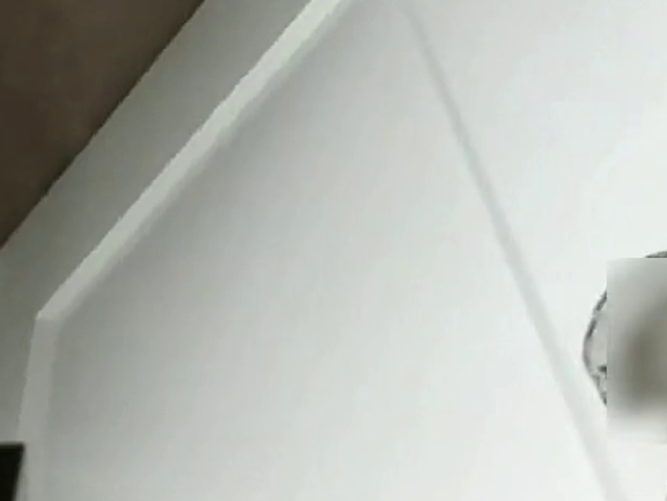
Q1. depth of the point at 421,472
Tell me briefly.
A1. I'd say 0.516 metres.

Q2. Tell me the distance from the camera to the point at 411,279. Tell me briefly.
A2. Its depth is about 0.613 metres.

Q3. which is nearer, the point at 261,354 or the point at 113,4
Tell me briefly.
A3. The point at 261,354 is nearer.

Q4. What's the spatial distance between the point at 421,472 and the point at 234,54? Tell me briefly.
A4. Roughly 0.574 metres.

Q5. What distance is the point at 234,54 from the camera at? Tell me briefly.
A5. That's 1.015 metres.

